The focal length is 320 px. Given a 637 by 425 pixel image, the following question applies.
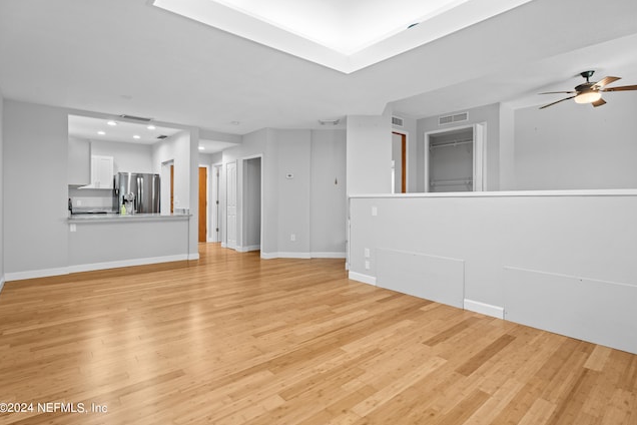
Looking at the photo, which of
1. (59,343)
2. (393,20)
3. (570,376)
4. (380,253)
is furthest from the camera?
(380,253)

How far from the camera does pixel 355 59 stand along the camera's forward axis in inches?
145

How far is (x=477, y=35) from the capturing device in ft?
9.55

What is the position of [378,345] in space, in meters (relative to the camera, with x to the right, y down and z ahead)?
(0.48, 1.08, 2.61)

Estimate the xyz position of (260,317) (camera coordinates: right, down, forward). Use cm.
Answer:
(-58, 106, 326)

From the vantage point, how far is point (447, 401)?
1.88 m

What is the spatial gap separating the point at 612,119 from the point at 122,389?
6741 millimetres

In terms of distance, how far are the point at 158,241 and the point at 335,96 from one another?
433cm

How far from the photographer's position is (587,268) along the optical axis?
2.72 meters

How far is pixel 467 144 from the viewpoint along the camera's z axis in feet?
26.3

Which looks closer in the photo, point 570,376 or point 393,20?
point 570,376

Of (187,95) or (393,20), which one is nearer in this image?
(393,20)

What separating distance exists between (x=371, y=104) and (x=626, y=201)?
131 inches

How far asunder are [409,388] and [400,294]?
2.17 m

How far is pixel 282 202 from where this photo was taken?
6.90 metres

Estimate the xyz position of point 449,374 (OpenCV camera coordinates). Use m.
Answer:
(0.88, 1.09, 2.17)

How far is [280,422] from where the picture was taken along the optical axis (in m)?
1.68

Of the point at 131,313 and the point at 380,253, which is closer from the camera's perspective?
the point at 131,313

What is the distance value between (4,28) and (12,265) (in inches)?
141

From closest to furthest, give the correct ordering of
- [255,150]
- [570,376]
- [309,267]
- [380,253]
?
[570,376] < [380,253] < [309,267] < [255,150]

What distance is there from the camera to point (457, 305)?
357cm

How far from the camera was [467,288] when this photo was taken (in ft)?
11.5

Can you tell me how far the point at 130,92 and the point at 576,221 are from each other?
5371 millimetres
